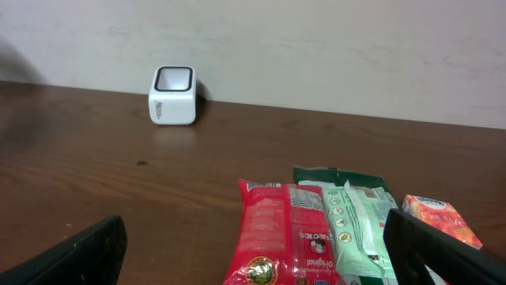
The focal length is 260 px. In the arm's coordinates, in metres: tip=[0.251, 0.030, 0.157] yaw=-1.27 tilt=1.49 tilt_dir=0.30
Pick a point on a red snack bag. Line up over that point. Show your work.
Red snack bag: pixel (283, 256)
Spot straight below the gripper: below the image
Gap right in the image ≈ 0.034 m
Gap up in the image ≈ 0.088 m
Image right, in the arm's axes = (cos(yaw), sin(yaw)) = (cos(-1.27), sin(-1.27)) = (0.296, -0.955)
Image up, in the arm's axes = (-sin(yaw), cos(yaw)) = (0.955, 0.296)
Move = gap right × image right + gap up × image up = 0.034 × (0.296, -0.955) + 0.088 × (0.955, 0.296) = (0.094, -0.006) m
New position = tip + move = (0.251, 0.030) + (0.094, -0.006) = (0.345, 0.024) m
Distance to move = √(0.094² + (-0.006)²) = 0.094 m
Lined up already (within 0.02 m)? 0.094 ≥ 0.02, so no
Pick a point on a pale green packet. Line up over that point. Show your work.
Pale green packet: pixel (359, 206)
Spot straight below the gripper: below the image
Gap right in the image ≈ 0.128 m
Gap up in the image ≈ 0.156 m
Image right, in the arm's axes = (cos(yaw), sin(yaw)) = (cos(-1.27), sin(-1.27)) = (0.296, -0.955)
Image up, in the arm's axes = (-sin(yaw), cos(yaw)) = (0.955, 0.296)
Move = gap right × image right + gap up × image up = 0.128 × (0.296, -0.955) + 0.156 × (0.955, 0.296) = (0.187, -0.076) m
New position = tip + move = (0.251, 0.030) + (0.187, -0.076) = (0.438, -0.046) m
Distance to move = √(0.187² + (-0.076)²) = 0.202 m
Lined up already (within 0.02 m)? 0.202 ≥ 0.02, so no
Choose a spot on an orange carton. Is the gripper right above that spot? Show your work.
Orange carton: pixel (432, 210)
Spot straight below the gripper: below the image
Gap right in the image ≈ 0.213 m
Gap up in the image ≈ 0.153 m
Image right, in the arm's axes = (cos(yaw), sin(yaw)) = (cos(-1.27), sin(-1.27)) = (0.296, -0.955)
Image up, in the arm's axes = (-sin(yaw), cos(yaw)) = (0.955, 0.296)
Move = gap right × image right + gap up × image up = 0.213 × (0.296, -0.955) + 0.153 × (0.955, 0.296) = (0.209, -0.158) m
New position = tip + move = (0.251, 0.030) + (0.209, -0.158) = (0.460, -0.128) m
Distance to move = √(0.209² + (-0.158)²) = 0.262 m
Lined up (within 0.02 m)? 0.262 ≥ 0.02, so no
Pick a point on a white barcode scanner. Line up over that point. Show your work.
White barcode scanner: pixel (172, 94)
Spot straight below the gripper: below the image
Gap right in the image ≈ -0.147 m
Gap up in the image ≈ 0.396 m
Image right, in the arm's axes = (cos(yaw), sin(yaw)) = (cos(-1.27), sin(-1.27)) = (0.296, -0.955)
Image up, in the arm's axes = (-sin(yaw), cos(yaw)) = (0.955, 0.296)
Move = gap right × image right + gap up × image up = -0.147 × (0.296, -0.955) + 0.396 × (0.955, 0.296) = (0.335, 0.258) m
New position = tip + move = (0.251, 0.030) + (0.335, 0.258) = (0.586, 0.288) m
Distance to move = √(0.335² + 0.258²) = 0.423 m
Lined up already (within 0.02 m)? 0.423 ≥ 0.02, so no
